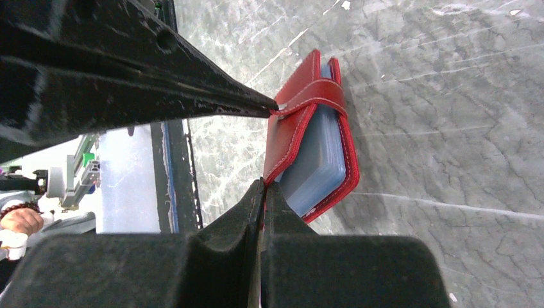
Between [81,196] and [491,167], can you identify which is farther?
[81,196]

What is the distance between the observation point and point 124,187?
580 mm

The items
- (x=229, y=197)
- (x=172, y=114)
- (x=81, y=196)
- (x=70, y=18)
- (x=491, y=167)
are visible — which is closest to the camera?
(x=70, y=18)

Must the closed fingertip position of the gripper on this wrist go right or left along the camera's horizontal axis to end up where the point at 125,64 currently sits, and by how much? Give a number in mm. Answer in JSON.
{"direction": "left", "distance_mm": 46}

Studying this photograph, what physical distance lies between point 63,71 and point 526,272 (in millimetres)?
197

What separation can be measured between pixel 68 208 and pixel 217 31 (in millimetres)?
978

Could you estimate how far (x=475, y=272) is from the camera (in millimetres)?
141

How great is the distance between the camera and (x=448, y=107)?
0.155 metres

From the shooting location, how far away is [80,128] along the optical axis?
0.085 metres

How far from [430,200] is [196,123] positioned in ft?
0.963

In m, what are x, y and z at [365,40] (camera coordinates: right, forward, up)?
(0.062, 0.195, 0.078)

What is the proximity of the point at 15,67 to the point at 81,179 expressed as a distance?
3.001 feet

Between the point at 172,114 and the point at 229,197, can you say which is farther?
the point at 229,197

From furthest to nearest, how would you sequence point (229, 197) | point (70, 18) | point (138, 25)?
point (229, 197) → point (138, 25) → point (70, 18)

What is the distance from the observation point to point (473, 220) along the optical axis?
0.469ft

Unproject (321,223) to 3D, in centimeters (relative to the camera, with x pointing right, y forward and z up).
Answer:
(3.4, 21.2, -5.4)

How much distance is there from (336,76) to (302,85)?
0.032 metres

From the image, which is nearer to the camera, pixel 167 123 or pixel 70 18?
pixel 70 18

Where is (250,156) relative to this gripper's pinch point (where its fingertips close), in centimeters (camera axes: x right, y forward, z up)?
(-2.1, 13.2, 1.5)

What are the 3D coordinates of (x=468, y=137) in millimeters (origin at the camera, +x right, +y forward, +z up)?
(102, 147, 8)

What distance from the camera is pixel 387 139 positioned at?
179mm

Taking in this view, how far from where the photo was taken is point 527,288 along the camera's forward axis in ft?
0.416

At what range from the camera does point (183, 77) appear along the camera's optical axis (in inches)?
4.54

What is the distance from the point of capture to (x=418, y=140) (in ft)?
0.542

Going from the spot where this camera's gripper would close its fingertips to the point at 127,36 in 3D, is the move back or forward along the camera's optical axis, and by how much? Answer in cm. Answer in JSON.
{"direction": "back", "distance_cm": 6.0}

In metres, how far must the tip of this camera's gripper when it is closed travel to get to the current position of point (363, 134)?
0.084
